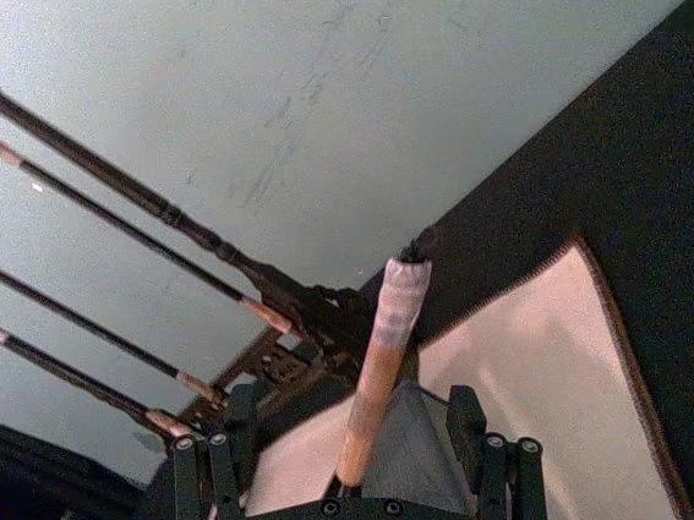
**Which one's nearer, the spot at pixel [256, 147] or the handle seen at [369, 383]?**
handle seen at [369, 383]

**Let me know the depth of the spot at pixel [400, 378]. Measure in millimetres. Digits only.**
335

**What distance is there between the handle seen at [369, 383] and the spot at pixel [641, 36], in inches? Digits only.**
13

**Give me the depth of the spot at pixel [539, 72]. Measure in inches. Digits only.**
15

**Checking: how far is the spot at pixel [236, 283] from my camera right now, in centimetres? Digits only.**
58

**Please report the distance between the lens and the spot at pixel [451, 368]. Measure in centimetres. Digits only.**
32

